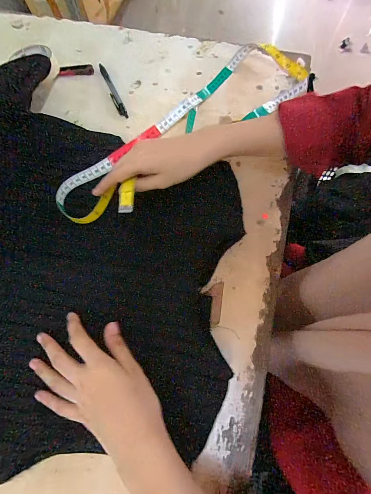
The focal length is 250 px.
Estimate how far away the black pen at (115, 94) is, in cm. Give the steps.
Edges: (98, 63), (126, 118)
True size across the view ≈ 10.7 cm
Size in pixels = √((126 − 98)² + (118 − 63)²) = 62 px
Distance = focal length × true size / size in pixels = 250 × 10.7 / 62 = 43.1 cm
